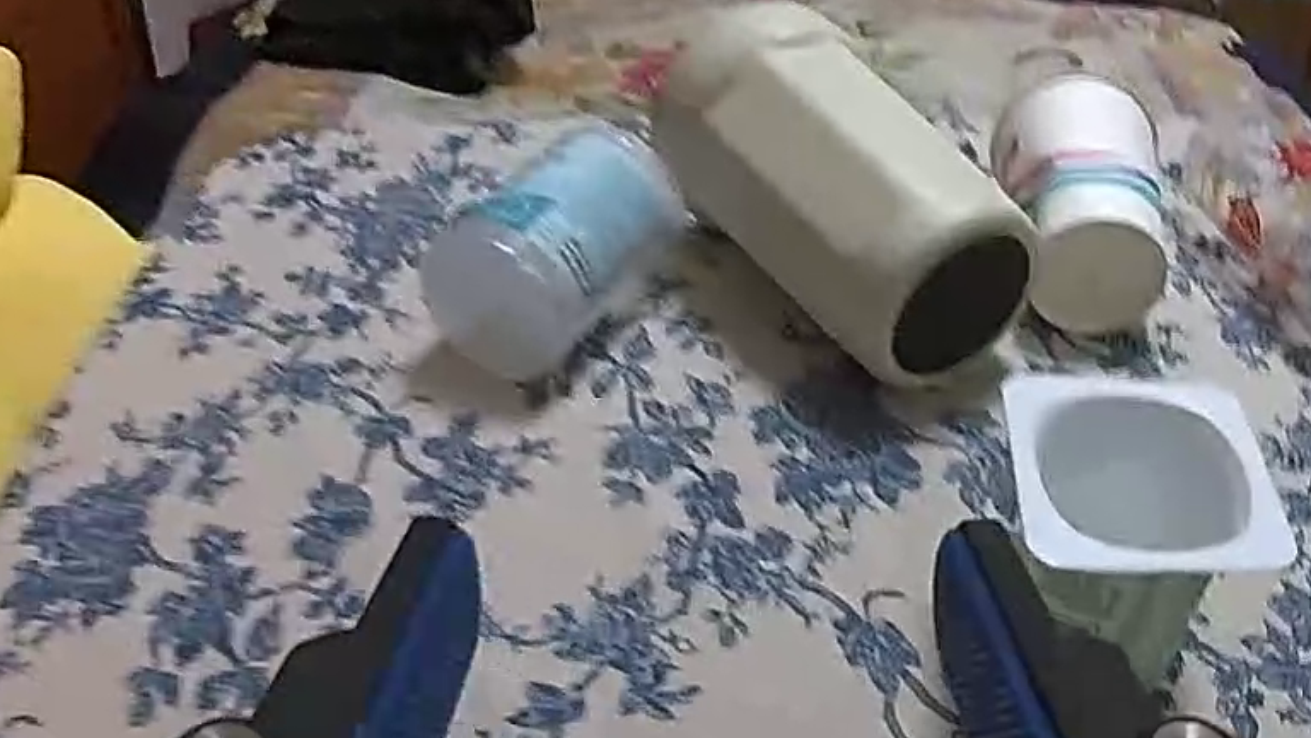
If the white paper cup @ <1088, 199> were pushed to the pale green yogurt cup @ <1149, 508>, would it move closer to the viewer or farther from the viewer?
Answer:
Closer
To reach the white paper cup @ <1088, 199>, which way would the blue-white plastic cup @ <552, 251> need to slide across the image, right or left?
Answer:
Right
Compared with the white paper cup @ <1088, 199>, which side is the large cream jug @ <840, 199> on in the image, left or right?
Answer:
Left
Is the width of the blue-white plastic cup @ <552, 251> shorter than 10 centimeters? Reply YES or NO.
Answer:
YES
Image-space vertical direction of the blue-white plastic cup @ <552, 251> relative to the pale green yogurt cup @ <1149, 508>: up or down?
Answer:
Up
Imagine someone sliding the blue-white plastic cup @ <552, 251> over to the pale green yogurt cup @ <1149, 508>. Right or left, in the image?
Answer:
Right
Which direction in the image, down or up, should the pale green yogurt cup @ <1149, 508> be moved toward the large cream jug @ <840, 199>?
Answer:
Up
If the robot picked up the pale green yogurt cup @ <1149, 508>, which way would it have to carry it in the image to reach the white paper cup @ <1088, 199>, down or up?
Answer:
Up
